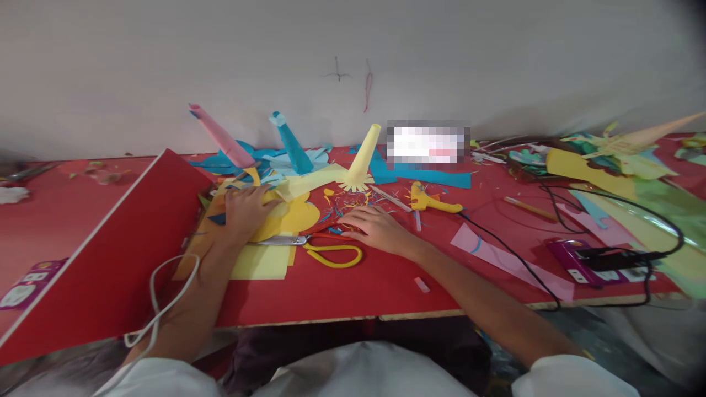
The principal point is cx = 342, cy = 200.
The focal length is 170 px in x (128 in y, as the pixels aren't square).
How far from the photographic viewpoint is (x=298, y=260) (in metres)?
0.347

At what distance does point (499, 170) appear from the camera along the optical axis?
51.7 cm

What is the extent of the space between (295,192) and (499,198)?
0.520 meters

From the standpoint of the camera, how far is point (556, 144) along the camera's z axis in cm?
59.1

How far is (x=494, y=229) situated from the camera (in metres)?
0.393

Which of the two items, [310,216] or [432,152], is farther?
[432,152]

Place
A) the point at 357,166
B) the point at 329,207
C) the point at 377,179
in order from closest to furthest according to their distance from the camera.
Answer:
the point at 357,166 → the point at 329,207 → the point at 377,179

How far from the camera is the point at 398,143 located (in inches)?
20.16

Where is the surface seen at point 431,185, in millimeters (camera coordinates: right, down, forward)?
(236, -53, 464)

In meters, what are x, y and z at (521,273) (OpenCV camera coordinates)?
(0.343, 0.185, 0.335)

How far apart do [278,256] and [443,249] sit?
0.341 m

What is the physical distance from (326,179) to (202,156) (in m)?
0.441

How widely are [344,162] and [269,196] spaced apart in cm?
24.7

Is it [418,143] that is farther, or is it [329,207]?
[418,143]

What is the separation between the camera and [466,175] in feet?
1.591

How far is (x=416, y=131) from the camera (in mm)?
506

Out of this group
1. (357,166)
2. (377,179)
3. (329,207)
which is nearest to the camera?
(357,166)

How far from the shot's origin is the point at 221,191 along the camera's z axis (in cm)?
45.6

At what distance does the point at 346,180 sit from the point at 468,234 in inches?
12.71

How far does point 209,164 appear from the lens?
0.501 m

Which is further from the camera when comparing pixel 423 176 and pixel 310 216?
pixel 423 176

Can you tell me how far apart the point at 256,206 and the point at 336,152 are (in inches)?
13.05

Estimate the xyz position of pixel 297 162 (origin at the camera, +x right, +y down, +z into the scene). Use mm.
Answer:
(-116, -129, 451)
